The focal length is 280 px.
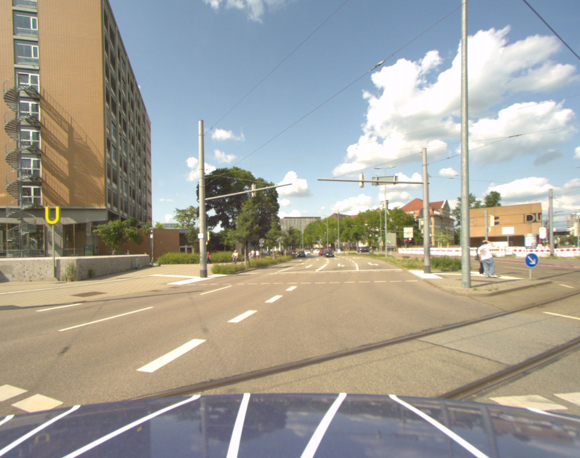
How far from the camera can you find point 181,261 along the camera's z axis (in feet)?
114

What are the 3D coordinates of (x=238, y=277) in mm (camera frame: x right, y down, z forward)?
(-3791, 3471, 19704)

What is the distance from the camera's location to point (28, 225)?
100 ft

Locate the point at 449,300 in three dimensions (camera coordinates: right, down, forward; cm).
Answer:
(484, 226, 955)

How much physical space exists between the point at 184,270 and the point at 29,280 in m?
11.2

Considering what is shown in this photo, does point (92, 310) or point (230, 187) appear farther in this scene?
point (230, 187)

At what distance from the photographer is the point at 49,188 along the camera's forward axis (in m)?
32.6

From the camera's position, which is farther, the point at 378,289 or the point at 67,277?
the point at 67,277

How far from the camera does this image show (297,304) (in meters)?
9.14

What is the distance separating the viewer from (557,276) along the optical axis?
16828 millimetres

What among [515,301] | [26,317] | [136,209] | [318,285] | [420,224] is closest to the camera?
[26,317]

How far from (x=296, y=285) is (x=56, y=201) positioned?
3601 centimetres

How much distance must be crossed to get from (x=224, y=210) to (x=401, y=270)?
48.1 m

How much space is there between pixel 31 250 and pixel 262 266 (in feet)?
91.0

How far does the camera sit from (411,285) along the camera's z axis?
1349 centimetres

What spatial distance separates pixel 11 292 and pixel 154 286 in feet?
20.9

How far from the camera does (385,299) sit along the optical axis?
9.88 meters

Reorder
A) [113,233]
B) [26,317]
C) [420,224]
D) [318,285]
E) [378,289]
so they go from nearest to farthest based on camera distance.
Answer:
[26,317] < [378,289] < [318,285] < [420,224] < [113,233]

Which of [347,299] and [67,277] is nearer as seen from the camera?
[347,299]

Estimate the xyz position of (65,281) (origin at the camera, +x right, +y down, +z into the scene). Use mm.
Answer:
(-13190, 3055, 14610)

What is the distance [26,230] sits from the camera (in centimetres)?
2994

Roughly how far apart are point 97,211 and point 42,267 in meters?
23.5

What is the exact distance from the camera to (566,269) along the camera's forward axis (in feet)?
69.6
